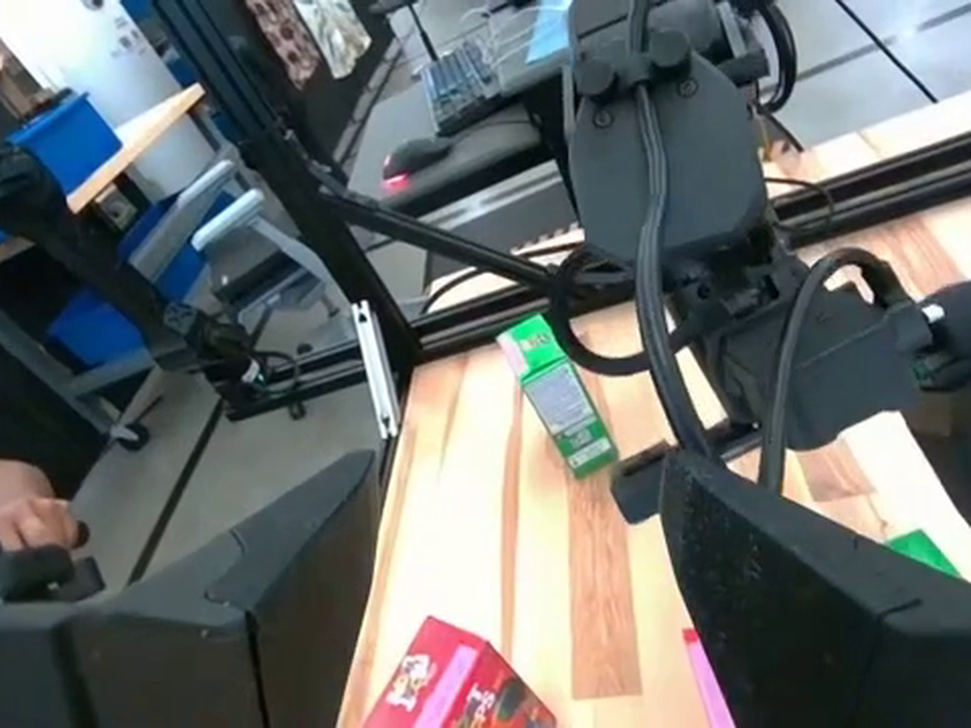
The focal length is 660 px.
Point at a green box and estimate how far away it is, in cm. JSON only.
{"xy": [551, 385], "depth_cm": 50.1}
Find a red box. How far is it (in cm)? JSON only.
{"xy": [458, 688], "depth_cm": 34.1}
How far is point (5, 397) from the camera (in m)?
2.70
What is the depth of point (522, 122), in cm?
111.3
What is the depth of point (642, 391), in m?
0.60
